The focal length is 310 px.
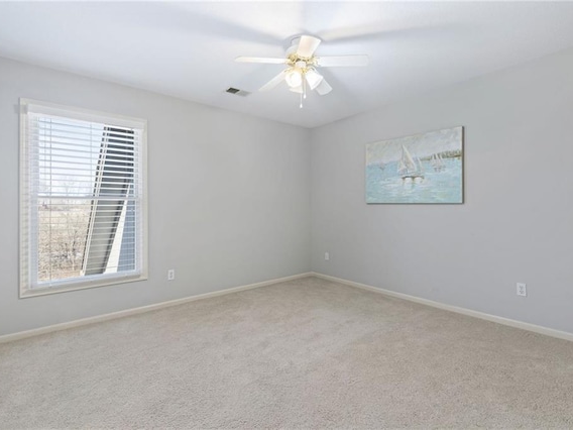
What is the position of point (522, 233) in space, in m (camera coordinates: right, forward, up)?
(2.28, 2.92, -0.18)

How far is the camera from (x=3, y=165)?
2794 mm

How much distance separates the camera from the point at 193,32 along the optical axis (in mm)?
2404

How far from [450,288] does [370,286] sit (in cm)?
111

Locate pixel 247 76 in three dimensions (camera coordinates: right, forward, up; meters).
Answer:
(-0.40, 3.17, 1.43)

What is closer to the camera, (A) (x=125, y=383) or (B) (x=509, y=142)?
(A) (x=125, y=383)

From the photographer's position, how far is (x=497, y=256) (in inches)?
122

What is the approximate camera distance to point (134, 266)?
11.7 ft

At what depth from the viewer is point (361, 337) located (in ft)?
9.15

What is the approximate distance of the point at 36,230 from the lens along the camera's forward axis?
2965 millimetres

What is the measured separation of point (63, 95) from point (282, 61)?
2276 millimetres

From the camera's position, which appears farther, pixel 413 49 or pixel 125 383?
pixel 413 49

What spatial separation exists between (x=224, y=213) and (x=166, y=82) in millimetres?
1742

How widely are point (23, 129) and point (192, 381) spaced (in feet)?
8.89

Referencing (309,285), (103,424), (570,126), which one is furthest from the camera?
(309,285)

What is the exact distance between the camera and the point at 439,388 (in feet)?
6.52

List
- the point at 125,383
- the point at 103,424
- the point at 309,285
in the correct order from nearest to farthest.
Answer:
the point at 103,424 → the point at 125,383 → the point at 309,285

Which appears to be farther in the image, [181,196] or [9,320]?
[181,196]

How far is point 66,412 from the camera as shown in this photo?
1.82 meters

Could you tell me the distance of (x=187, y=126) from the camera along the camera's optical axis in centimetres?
388

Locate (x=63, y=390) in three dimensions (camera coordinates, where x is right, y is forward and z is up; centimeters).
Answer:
(-146, 204, -115)

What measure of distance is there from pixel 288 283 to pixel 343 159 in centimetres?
210

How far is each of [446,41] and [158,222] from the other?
342 centimetres
